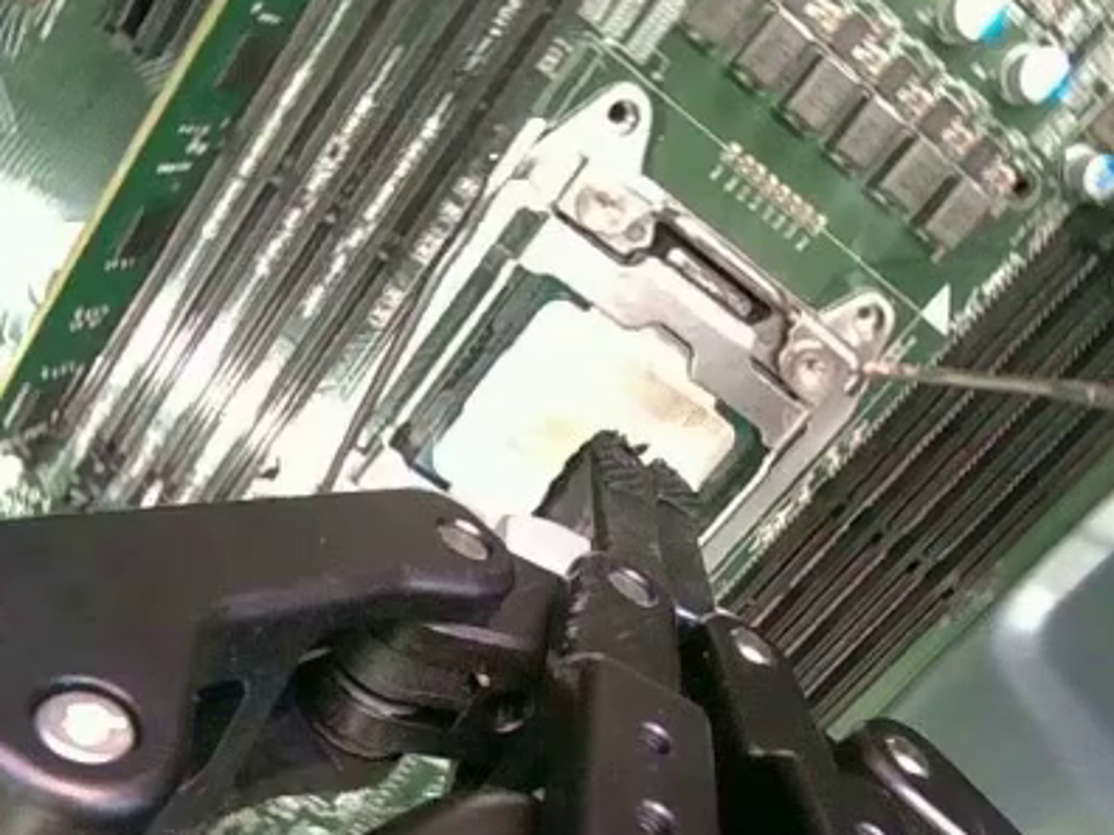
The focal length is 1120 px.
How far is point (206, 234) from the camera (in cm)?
18.1
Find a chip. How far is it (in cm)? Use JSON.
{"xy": [873, 130], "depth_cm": 17.5}
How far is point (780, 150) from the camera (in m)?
0.18
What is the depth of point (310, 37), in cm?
16.8
